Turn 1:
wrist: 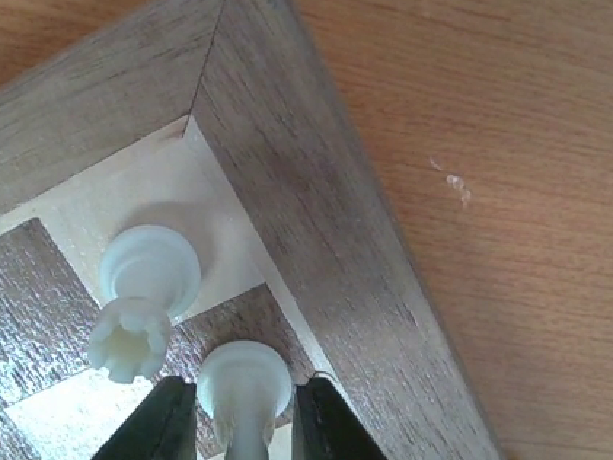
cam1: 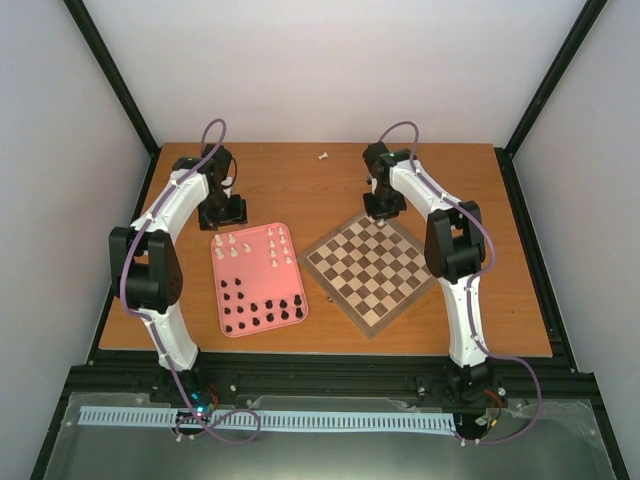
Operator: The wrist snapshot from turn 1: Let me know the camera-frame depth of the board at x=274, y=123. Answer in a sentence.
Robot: The camera sees the board at x=274, y=123 at a depth of 96 millimetres.
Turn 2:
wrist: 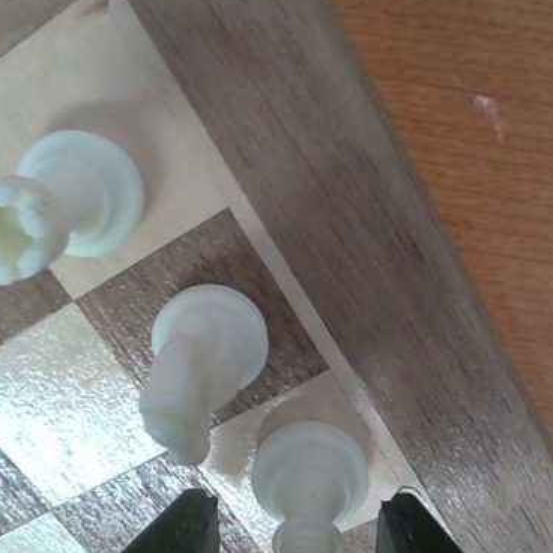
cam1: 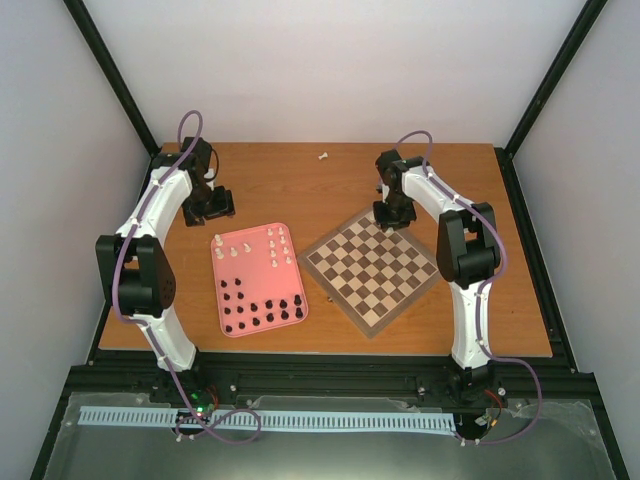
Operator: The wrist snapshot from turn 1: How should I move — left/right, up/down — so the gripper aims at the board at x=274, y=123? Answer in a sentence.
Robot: The gripper is lined up with the board at x=274, y=123 once it moves 4 millimetres right and 43 millimetres up.
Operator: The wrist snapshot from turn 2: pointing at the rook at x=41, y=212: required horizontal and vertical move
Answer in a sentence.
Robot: The end effector points straight at the rook at x=41, y=212 after shifting 28 millimetres left and 55 millimetres up.
